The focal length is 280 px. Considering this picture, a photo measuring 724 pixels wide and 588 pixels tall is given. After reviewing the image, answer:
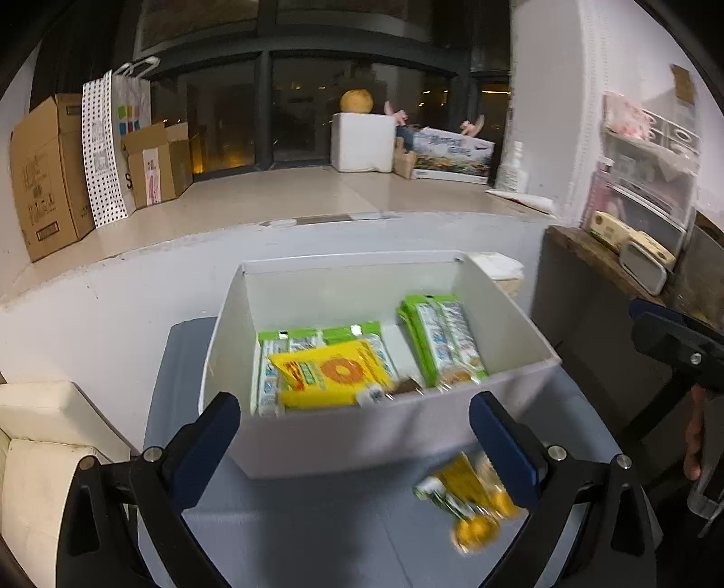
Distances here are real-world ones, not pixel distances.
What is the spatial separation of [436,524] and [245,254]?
42.4 centimetres

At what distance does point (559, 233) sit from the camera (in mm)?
531

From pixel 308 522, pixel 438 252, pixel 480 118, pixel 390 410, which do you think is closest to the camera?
pixel 390 410

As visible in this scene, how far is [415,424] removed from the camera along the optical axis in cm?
19.0

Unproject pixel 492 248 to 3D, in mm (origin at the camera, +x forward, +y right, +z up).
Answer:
(551, 297, 143)

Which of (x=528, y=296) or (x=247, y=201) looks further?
(x=528, y=296)

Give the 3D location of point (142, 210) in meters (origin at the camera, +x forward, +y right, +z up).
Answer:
(0.509, -0.537, 0.258)

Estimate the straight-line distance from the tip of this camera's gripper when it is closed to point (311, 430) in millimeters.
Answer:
64

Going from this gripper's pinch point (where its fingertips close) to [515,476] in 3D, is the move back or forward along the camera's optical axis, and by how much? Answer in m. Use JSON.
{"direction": "back", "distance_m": 0.066}

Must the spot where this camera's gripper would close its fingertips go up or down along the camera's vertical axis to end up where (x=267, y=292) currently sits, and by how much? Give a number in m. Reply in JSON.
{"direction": "up", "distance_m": 0.060}

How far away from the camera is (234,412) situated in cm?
9.8

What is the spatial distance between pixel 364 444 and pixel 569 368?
4.646 feet

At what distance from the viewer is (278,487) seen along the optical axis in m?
0.216

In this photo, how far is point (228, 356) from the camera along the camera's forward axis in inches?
8.98

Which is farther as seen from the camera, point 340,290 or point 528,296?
point 528,296

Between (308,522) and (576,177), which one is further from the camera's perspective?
(576,177)

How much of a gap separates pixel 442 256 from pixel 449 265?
0.018 metres

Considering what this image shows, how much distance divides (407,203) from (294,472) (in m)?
0.473

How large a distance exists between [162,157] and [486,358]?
0.782 m

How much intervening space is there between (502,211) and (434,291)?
34.0 centimetres

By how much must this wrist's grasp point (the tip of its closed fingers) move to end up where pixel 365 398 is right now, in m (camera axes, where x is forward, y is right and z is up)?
(0.132, 0.009, -0.048)

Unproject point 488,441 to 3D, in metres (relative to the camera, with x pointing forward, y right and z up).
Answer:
(0.087, 0.049, -0.047)

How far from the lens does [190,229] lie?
0.371 metres

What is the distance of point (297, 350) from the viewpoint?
336mm

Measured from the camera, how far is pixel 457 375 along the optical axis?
0.289 metres

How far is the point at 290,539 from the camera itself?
6.94 inches

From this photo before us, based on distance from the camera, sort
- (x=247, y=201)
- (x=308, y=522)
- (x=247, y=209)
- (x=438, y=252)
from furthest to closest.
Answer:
(x=247, y=201) > (x=247, y=209) > (x=438, y=252) > (x=308, y=522)
